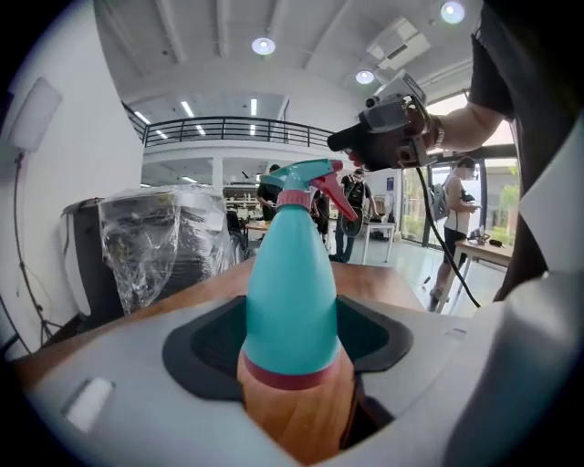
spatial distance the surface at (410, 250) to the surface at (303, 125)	4.62 metres
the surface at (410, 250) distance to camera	2.95 metres
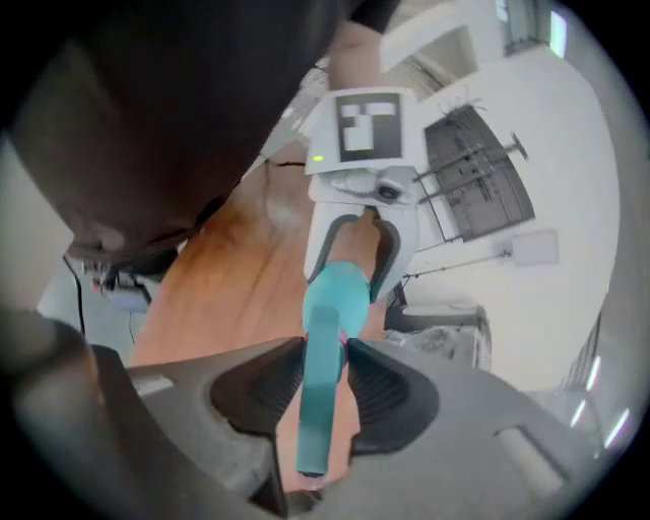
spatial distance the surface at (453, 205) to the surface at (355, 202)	1.43 metres
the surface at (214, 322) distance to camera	0.23 metres
